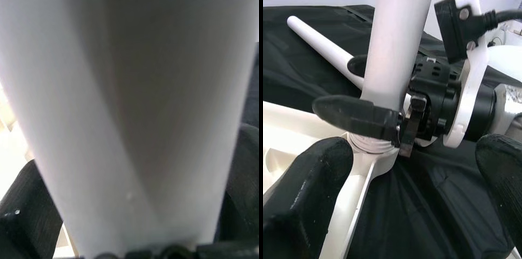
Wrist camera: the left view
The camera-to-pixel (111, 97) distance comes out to 4cm.
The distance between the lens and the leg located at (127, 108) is 5cm.
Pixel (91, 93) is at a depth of 4cm.
